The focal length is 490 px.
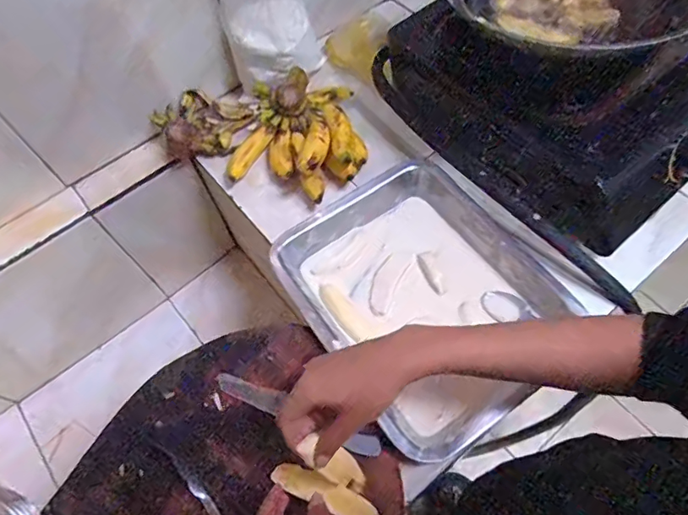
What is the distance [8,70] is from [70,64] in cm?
6.7

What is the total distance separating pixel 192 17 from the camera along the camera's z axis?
62.7 cm

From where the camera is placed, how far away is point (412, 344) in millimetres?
388

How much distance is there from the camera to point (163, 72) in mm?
660

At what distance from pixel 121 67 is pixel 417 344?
20.83 inches

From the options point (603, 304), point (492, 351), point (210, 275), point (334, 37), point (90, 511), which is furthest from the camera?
point (210, 275)

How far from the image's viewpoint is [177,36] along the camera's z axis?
0.637 meters

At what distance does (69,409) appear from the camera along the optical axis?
2.627ft

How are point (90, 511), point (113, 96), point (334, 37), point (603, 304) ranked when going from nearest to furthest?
point (90, 511)
point (603, 304)
point (113, 96)
point (334, 37)

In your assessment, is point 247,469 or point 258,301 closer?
point 247,469

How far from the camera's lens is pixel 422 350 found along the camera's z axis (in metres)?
0.382

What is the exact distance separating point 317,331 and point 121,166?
1.297 ft

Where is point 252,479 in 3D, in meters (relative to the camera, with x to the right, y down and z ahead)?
(-0.088, 0.212, 0.469)

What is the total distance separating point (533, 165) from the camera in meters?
0.564

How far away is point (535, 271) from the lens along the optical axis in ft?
1.734

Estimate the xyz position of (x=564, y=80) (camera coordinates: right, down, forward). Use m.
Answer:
(0.222, -0.179, 0.495)

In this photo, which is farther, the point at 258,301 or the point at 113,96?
the point at 258,301

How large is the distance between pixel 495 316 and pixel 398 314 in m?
0.108

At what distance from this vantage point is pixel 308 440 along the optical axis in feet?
1.317

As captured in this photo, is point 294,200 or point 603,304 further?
point 294,200

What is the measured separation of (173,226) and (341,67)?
383mm

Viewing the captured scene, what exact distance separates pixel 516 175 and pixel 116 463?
0.534 metres

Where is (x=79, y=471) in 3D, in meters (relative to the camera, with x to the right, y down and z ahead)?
(-0.255, 0.207, 0.474)
